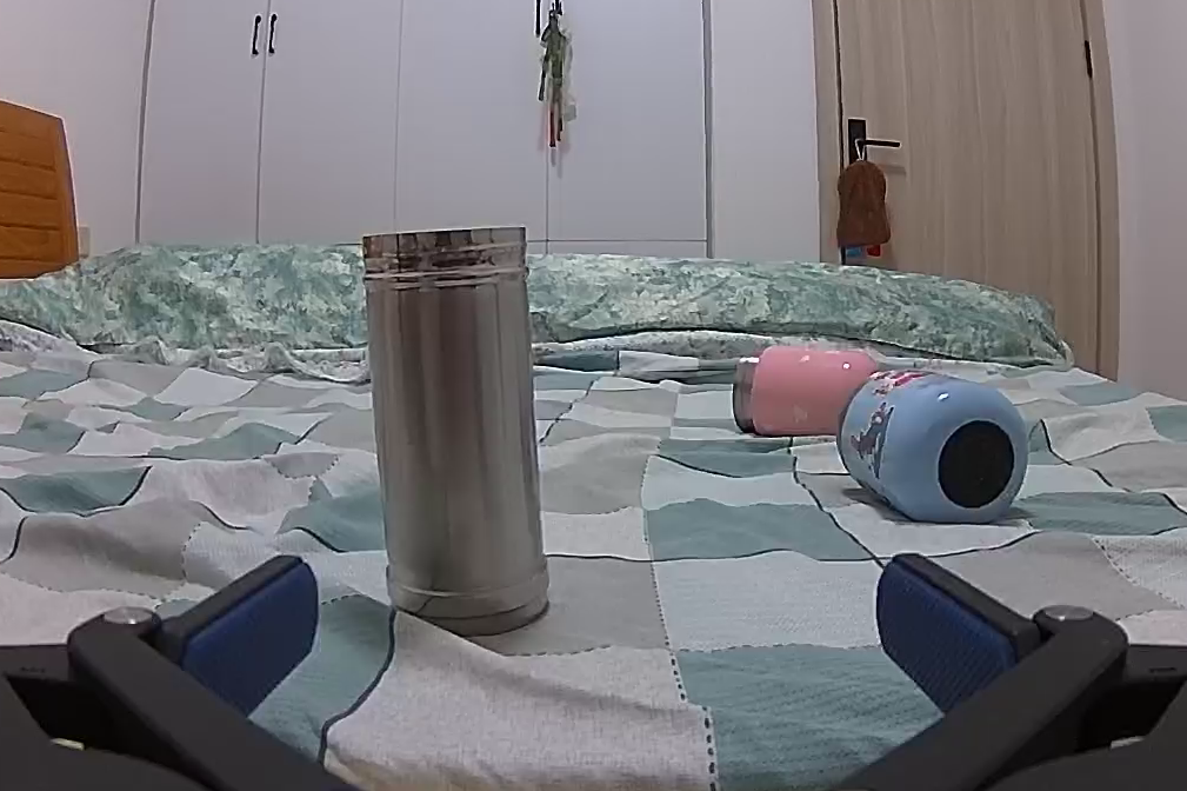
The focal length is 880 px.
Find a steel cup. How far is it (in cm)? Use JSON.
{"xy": [457, 453], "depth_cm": 30.1}
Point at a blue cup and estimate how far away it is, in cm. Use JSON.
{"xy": [934, 444], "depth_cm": 42.1}
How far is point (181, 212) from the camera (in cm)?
241.3
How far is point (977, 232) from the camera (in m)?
2.272
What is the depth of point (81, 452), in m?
0.592
